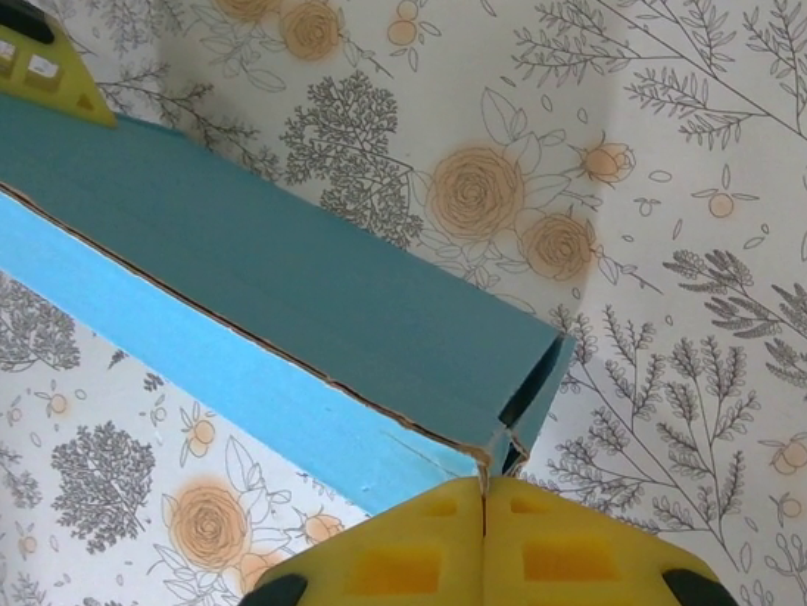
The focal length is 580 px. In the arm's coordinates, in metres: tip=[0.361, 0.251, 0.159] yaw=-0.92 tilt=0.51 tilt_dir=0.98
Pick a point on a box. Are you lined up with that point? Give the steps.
Box: pixel (390, 378)
Spot straight below the gripper: (541, 391)
Gap right in the picture: about -0.020 m
Gap up in the picture: about 0.019 m
Picture right, in the arm's axes = (cos(yaw), sin(yaw)) = (cos(-0.92), sin(-0.92)) = (0.606, -0.796)
Picture up, in the arm's axes = (-sin(yaw), cos(yaw)) = (0.796, 0.606)
Move = gap right * picture right + gap up * picture up = -0.020 * (0.606, -0.796) + 0.019 * (0.796, 0.606) = (0.003, 0.027) m
Target = tip + move = (0.361, 0.251) + (0.003, 0.027) = (0.364, 0.278) m
Distance to move = sqrt(0.003^2 + 0.027^2) = 0.027 m
Lined up (within 0.02 m)? 0.027 >= 0.02, so no
